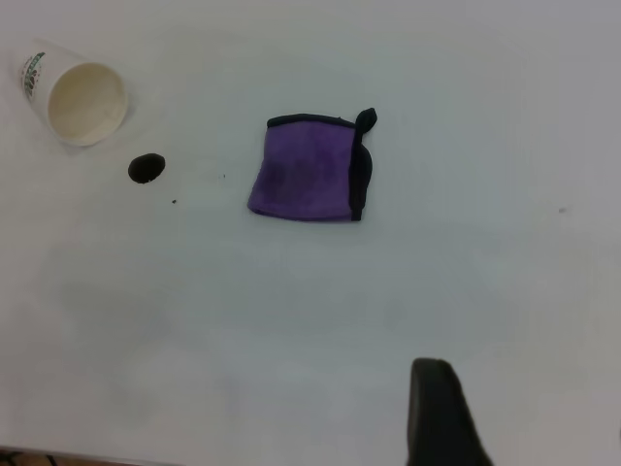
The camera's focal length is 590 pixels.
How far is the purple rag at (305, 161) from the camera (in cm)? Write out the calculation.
True size: about 10.8 cm
Edges: (264, 157), (371, 168)
Size in the image = sqrt((371 - 264)^2 + (168 - 157)^2) = 108 px
Depth = focal length * true size / size in the image = 590 * 10.8 / 108 = 59.0 cm
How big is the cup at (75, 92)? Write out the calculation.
True size: about 13.4 cm
Edges: (32, 43), (111, 132)
Size in the image = sqrt((111 - 32)^2 + (132 - 43)^2) = 119 px
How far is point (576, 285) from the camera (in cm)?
52.0
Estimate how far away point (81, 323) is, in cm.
52.2
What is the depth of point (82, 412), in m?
0.485
